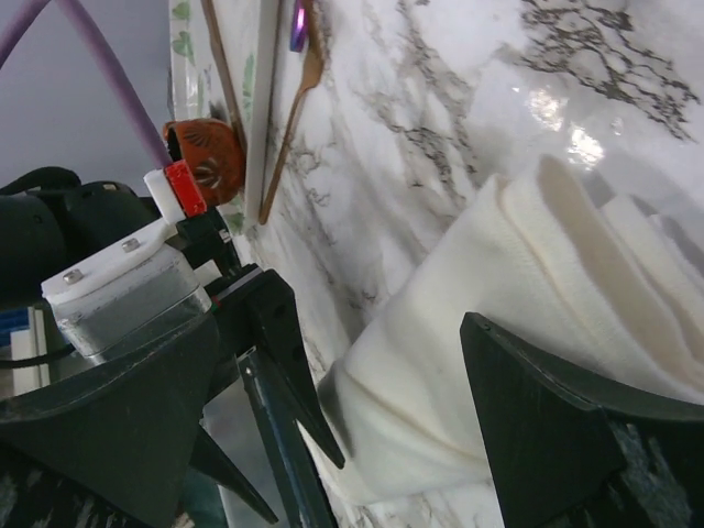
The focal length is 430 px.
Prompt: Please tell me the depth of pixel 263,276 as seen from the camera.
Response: 204 mm

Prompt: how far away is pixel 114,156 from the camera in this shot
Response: 758 mm

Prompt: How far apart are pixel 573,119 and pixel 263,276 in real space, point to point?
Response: 142 mm

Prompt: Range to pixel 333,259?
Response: 301 mm

